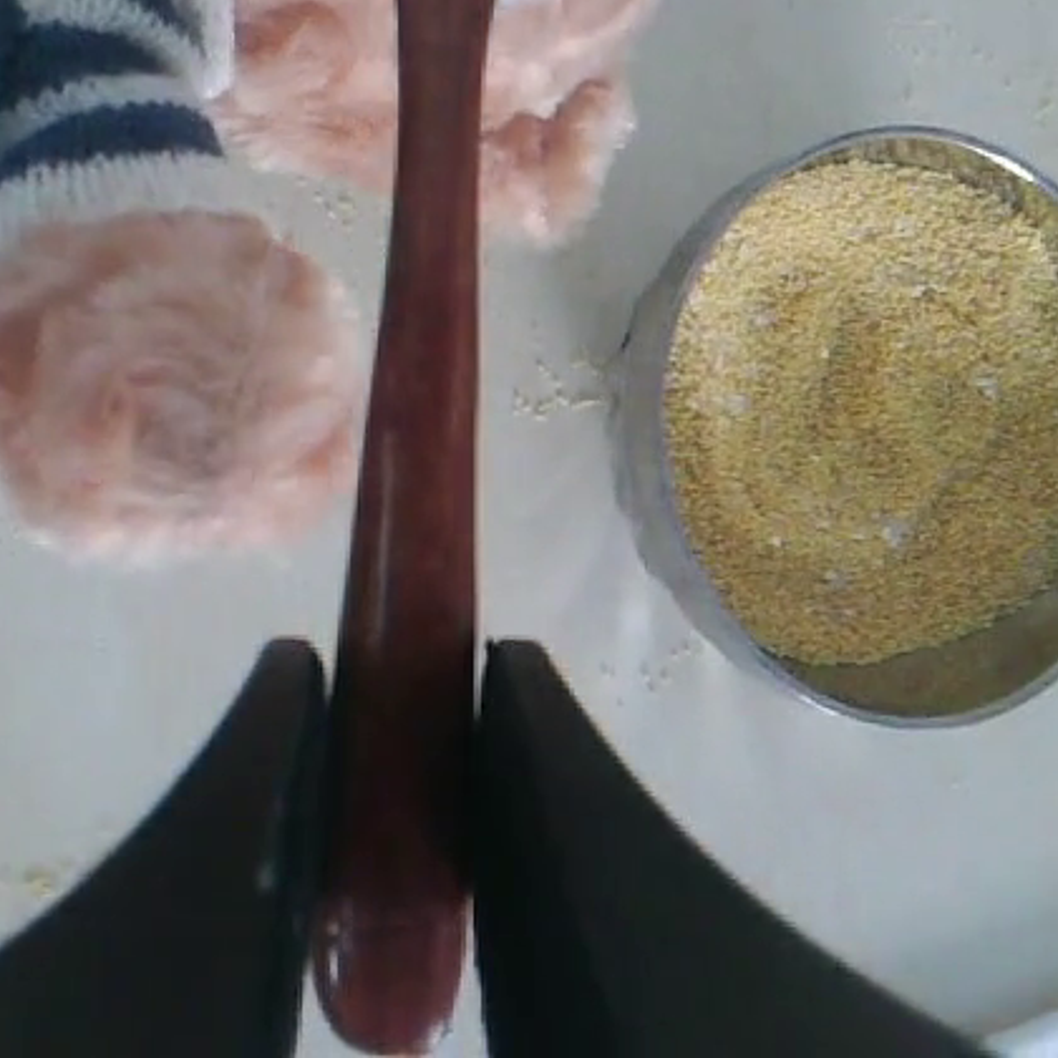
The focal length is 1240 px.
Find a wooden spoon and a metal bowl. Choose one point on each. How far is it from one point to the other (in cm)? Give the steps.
Wooden spoon: at (394, 908), depth: about 10.1 cm
Metal bowl: at (971, 678), depth: about 30.0 cm
Difference in the image plane: about 13.8 cm
Depth difference = 30.0 - 10.1 = 19.9 cm
Straight-line distance = sqrt(difference in the image plane^2 + depth difference^2) = sqrt(13.8^2 + 19.9^2) = 24.2 cm
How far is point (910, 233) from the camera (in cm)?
30.9
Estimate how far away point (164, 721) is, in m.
0.29
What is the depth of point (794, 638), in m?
0.31
